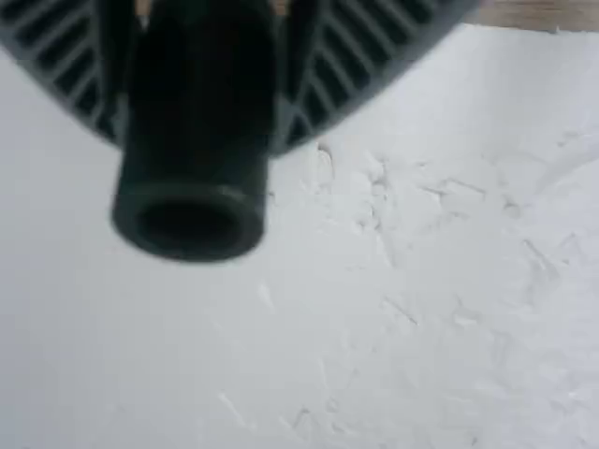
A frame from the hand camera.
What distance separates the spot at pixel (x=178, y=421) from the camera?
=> around 26.5 centimeters
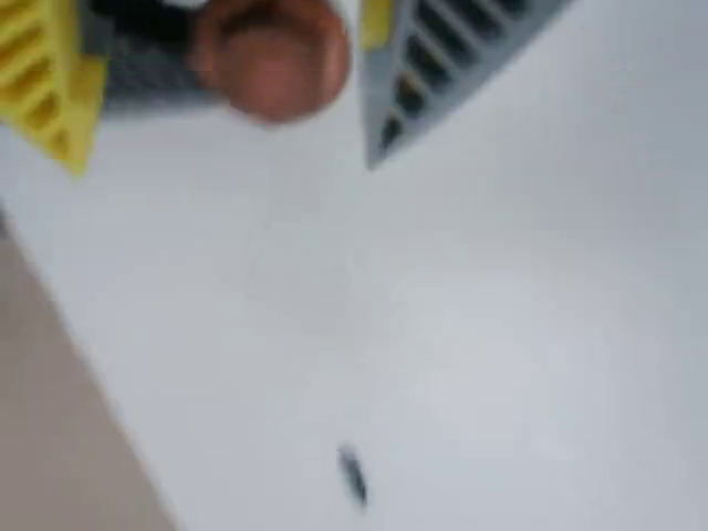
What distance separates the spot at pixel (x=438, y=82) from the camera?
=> around 8.7 centimeters
